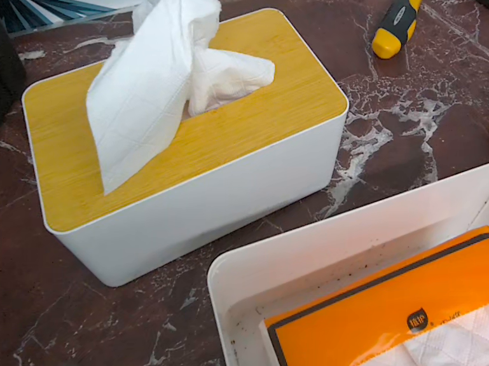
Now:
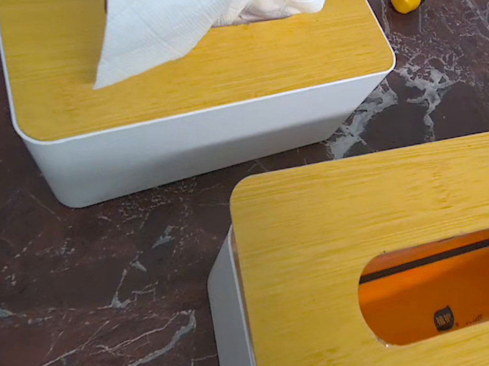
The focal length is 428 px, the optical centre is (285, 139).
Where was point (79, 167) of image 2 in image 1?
[105, 250]
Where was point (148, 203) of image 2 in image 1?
[174, 272]
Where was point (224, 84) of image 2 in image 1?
[199, 160]
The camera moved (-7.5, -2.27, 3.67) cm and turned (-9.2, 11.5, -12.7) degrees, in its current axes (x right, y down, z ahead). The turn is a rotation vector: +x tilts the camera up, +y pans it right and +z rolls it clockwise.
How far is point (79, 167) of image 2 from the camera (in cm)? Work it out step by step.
In image 1: (105, 250)
Lens distortion: small, but non-square pixels can throw off triangulation
Estimated depth: about 21.5 cm
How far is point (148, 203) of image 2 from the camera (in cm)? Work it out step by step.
In image 1: (174, 272)
Lens distortion: small, but non-square pixels can throw off triangulation
Estimated depth: about 28.0 cm
